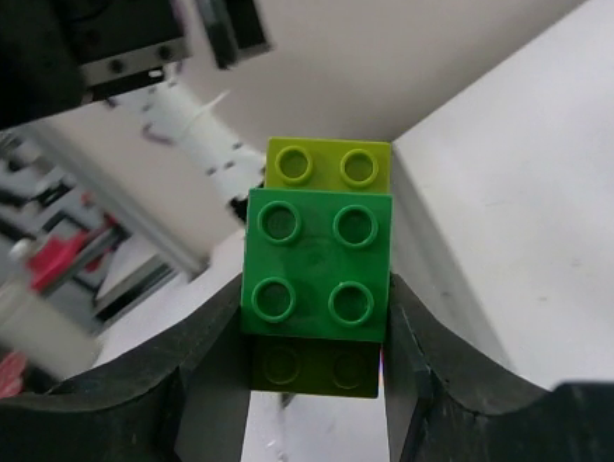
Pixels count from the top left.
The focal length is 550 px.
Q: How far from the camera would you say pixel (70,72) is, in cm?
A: 22.1cm
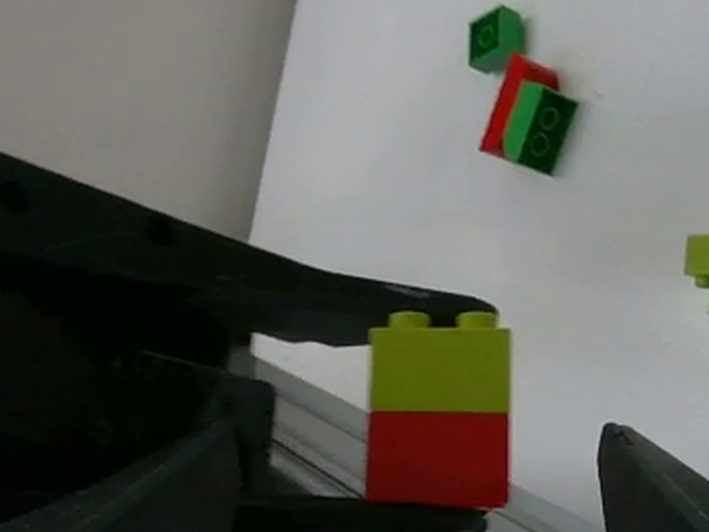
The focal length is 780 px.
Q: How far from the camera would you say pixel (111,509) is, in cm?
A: 10.0cm
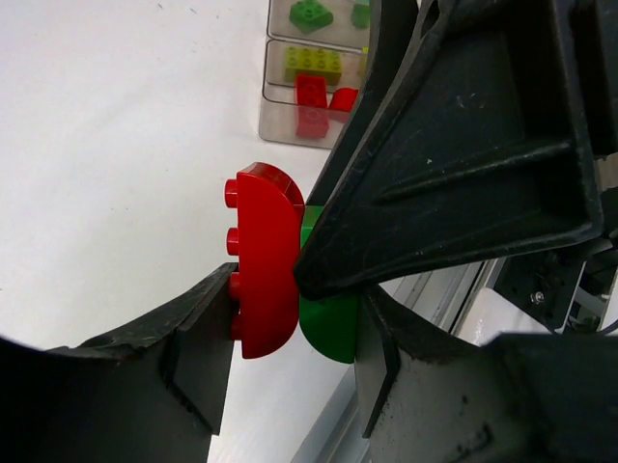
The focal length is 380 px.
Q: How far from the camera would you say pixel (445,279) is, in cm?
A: 37.8cm
